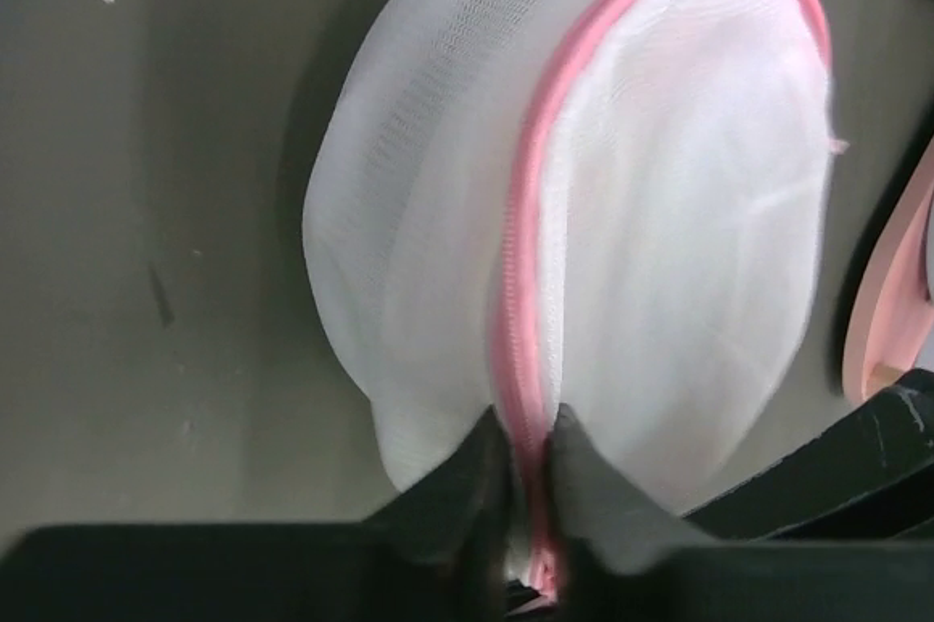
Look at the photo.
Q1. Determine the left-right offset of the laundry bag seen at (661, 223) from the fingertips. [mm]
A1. Right by 36 mm

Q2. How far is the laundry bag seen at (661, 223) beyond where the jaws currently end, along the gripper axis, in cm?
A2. 5.2 cm

